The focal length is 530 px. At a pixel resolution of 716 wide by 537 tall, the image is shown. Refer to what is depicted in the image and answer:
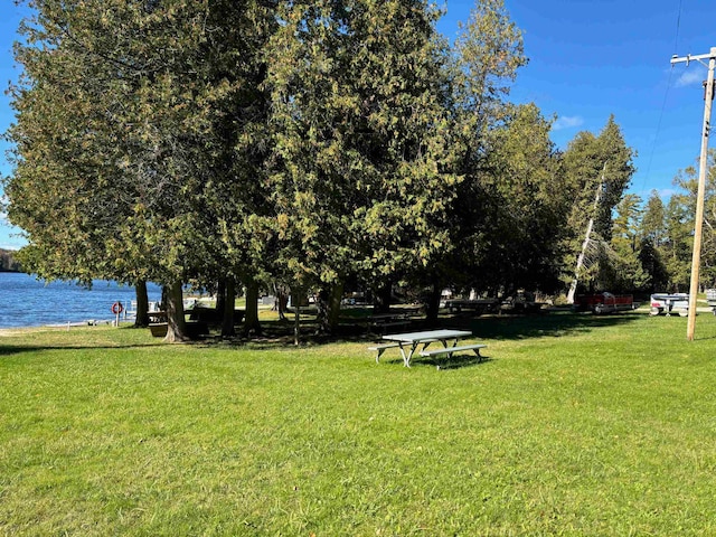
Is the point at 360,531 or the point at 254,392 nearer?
the point at 360,531

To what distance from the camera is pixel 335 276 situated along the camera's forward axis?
13094mm

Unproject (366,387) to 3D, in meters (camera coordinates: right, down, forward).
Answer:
(0.12, 1.76, 7.82)

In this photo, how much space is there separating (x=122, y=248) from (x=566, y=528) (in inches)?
463

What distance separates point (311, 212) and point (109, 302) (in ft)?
186

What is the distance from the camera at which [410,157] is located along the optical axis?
14.3 metres

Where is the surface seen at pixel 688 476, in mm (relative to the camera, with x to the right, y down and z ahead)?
(2688, 1687, 4312)

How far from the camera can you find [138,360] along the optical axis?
10719 mm

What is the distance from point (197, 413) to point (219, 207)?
7.69 metres

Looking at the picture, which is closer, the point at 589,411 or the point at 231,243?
the point at 589,411

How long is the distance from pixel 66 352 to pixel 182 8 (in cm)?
852

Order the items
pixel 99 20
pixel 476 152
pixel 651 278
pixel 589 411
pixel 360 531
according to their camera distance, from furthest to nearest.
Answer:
pixel 651 278
pixel 476 152
pixel 99 20
pixel 589 411
pixel 360 531

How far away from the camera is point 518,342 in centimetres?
1520

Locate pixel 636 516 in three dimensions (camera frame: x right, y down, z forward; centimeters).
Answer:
(189, 168, 360)

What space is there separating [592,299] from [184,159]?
25.7 metres

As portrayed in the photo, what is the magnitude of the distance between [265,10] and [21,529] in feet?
45.0

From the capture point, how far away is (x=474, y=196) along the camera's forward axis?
18.4 m

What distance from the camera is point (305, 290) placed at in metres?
14.6

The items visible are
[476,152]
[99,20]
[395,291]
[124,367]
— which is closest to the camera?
[124,367]

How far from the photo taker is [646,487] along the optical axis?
4.08 m

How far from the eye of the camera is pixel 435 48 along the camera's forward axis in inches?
595

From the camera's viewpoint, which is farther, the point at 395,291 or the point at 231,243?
the point at 395,291

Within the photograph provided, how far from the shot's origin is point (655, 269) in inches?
2382
